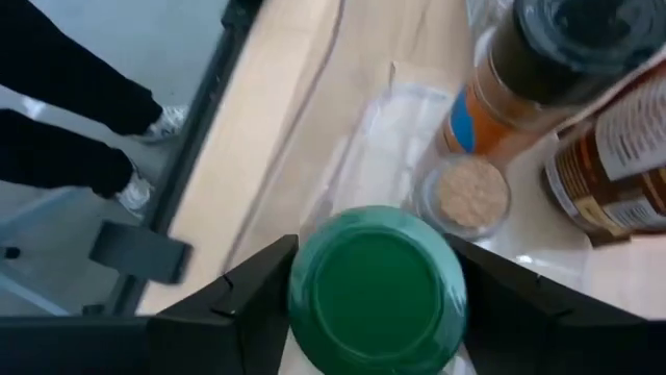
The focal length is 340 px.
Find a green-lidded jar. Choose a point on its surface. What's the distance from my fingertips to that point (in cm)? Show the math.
Where the fingertips would meet: at (367, 247), depth ≈ 10.9 cm
Green-lidded jar: at (378, 292), depth ≈ 7.3 cm
Forward = object depth − fingertip depth = 7.3 − 10.9 = -3.6 cm
Right of the fingertips ≈ -0.1 cm
Down from the fingertips ≈ 0.4 cm
Total distance = √(forward² + right² + down²) = √((-3.6)² + (-0.1)² + 0.4²) = 3.6 cm
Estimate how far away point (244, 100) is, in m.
0.224
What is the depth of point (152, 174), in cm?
103.0
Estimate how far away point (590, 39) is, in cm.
9.7
